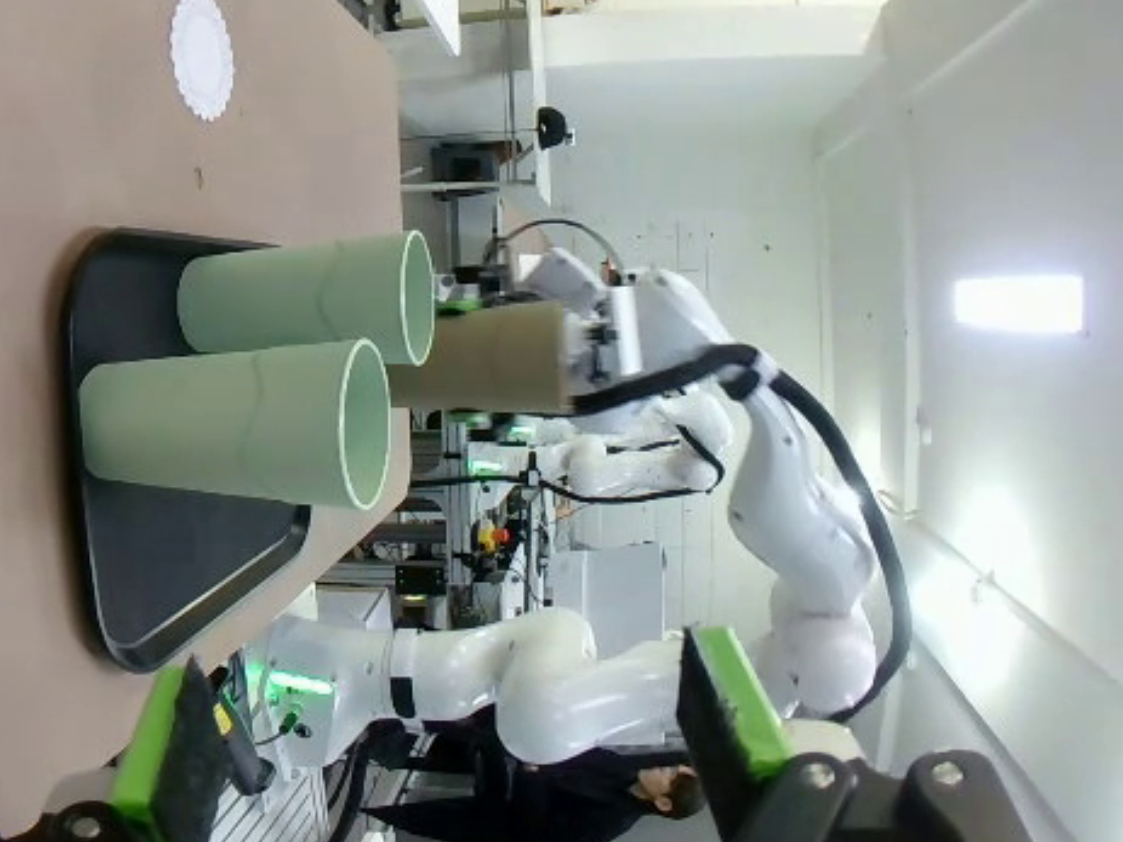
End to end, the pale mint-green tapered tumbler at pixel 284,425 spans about 169 millimeters.
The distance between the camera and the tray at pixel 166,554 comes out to 533 millimeters.
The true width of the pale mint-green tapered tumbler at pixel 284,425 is 70 millimeters.
